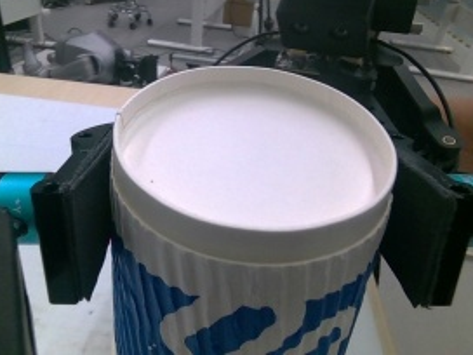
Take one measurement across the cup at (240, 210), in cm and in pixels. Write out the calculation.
Physical span ≈ 5.4 cm
Edge pixels: (113, 210), (388, 210)
Apparent span = 388 - 113 = 275 px
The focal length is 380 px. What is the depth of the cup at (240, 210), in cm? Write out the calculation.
Depth = focal length · physical span / apparent span = 380 · 5.4 / 275 = 7.5 cm
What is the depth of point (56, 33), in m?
2.823
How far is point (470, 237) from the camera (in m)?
0.074
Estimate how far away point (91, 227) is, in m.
0.083
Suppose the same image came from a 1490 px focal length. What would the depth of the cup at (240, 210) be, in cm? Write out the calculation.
Depth = focal length · physical span / apparent span = 1490 · 5.4 / 275 = 29.3 cm
